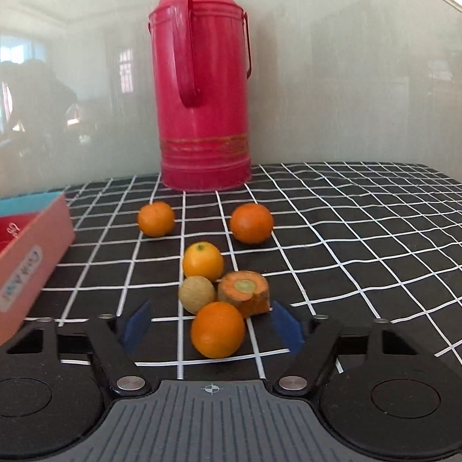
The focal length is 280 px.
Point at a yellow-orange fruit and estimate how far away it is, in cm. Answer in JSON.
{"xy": [203, 260], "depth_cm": 19.9}
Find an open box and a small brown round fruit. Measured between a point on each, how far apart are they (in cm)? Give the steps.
Open box: pixel (24, 262), depth ≈ 18.6 cm
Small brown round fruit: pixel (197, 294), depth ≈ 17.5 cm
Difference across the image ≈ 14.3 cm
Depth difference = 18.6 − 17.5 = 1.1 cm
Distance = √(difference across the image² + depth difference²) = √(14.3² + 1.1²) = 14.3 cm
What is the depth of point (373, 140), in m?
0.519
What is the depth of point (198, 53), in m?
0.299
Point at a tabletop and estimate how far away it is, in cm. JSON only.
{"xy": [360, 248], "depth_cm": 24.5}
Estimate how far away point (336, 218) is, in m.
0.303
